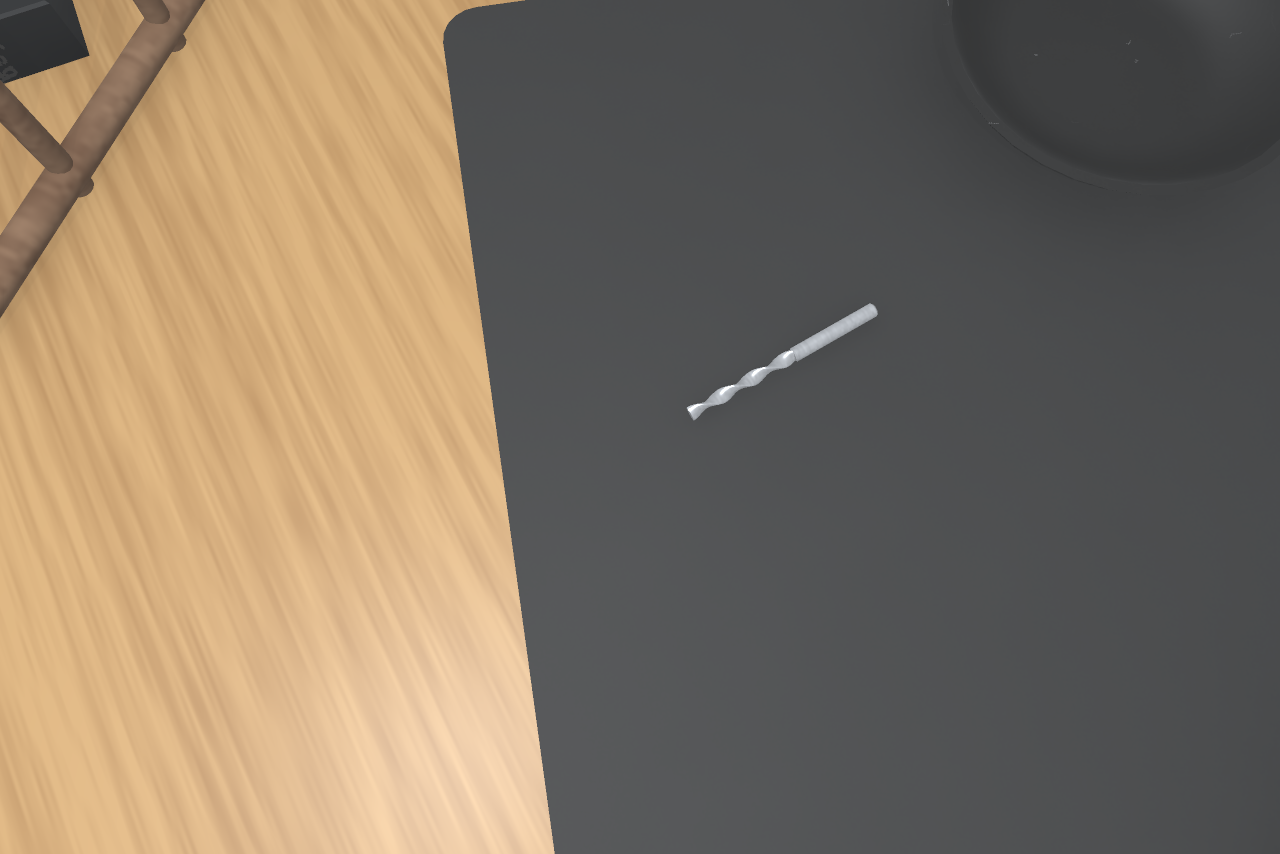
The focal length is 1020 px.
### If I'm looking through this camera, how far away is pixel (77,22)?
0.293 meters

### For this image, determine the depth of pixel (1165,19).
0.293 meters

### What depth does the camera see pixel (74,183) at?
0.270 meters

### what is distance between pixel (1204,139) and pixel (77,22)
0.319 meters

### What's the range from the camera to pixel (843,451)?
0.256 meters

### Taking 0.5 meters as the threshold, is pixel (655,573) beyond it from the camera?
no

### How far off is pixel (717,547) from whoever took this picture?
0.248 meters

